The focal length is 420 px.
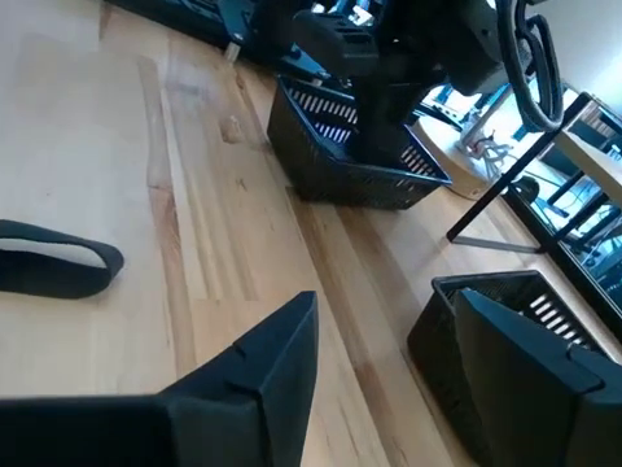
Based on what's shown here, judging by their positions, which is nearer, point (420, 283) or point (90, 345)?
point (90, 345)

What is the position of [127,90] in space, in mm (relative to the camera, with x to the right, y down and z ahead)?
(-135, -107, 328)

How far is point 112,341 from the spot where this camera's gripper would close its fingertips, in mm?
137

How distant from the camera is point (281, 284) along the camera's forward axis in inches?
10.31

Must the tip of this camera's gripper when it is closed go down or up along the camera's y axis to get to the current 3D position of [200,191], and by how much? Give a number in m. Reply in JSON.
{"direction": "up", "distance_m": 0.046}

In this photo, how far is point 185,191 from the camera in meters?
0.280

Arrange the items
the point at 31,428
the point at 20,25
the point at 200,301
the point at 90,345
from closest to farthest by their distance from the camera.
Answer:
the point at 31,428
the point at 90,345
the point at 200,301
the point at 20,25

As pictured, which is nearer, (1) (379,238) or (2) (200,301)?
(2) (200,301)

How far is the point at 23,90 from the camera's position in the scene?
10.77 inches

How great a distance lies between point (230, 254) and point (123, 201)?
0.065 m

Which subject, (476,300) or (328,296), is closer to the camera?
(476,300)

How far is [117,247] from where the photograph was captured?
8.85 inches

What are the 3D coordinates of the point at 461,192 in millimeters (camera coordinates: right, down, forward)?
(195, -53, 524)

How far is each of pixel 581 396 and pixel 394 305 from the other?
0.249 meters

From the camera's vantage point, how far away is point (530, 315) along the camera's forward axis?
1.094ft

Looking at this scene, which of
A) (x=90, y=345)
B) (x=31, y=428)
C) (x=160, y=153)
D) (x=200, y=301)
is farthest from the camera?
(x=160, y=153)

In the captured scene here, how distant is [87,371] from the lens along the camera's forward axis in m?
0.176

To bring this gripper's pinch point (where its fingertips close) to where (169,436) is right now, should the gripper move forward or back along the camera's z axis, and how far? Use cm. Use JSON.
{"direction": "back", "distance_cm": 7.0}

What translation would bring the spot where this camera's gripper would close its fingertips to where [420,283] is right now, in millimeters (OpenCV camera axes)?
(68, 23, 231)

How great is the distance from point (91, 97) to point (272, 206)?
0.141 m

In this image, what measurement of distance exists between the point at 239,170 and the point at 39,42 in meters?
0.163

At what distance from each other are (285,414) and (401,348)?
21.6 cm

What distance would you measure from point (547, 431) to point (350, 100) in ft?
1.238

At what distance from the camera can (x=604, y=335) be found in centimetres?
45.5

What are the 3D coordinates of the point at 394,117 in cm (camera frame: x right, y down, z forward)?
(7.0, -9.7, 34.5)

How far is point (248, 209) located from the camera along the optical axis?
11.74 inches

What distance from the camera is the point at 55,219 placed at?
21.8 centimetres
